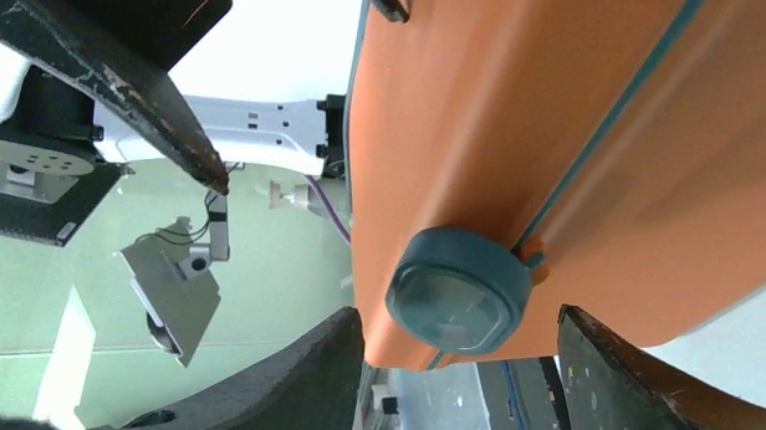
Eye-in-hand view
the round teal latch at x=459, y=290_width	0.03 m.
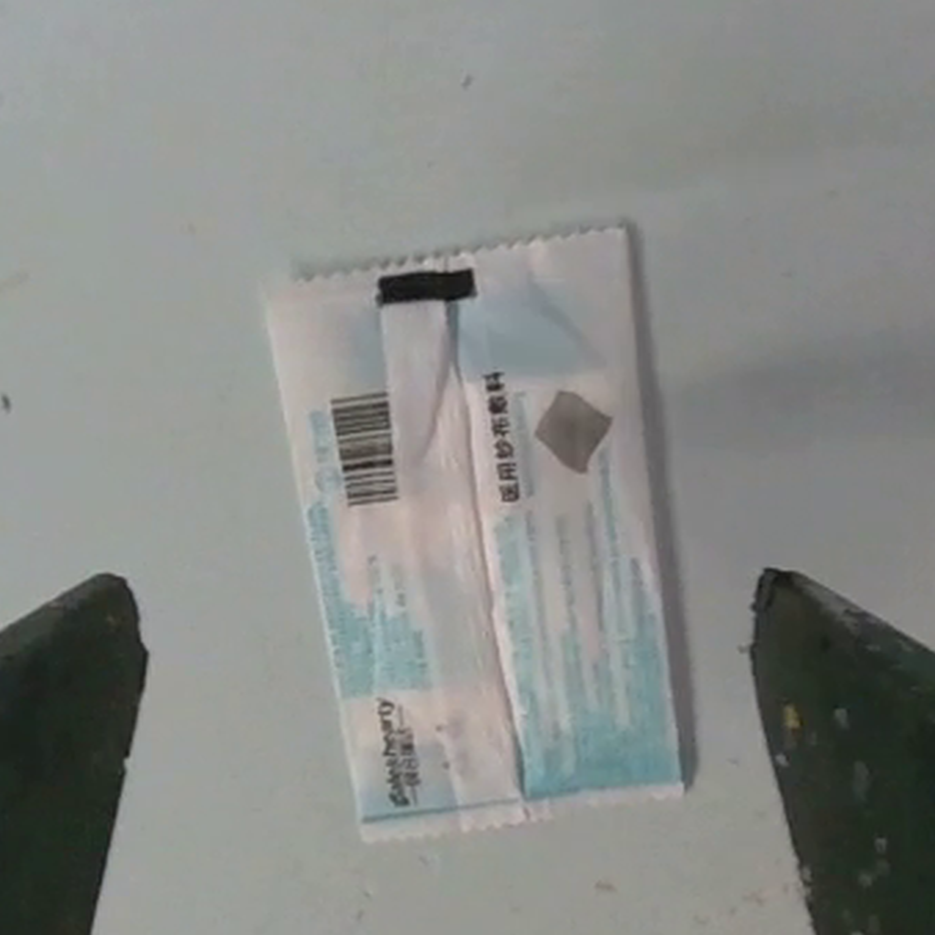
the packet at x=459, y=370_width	0.06 m.
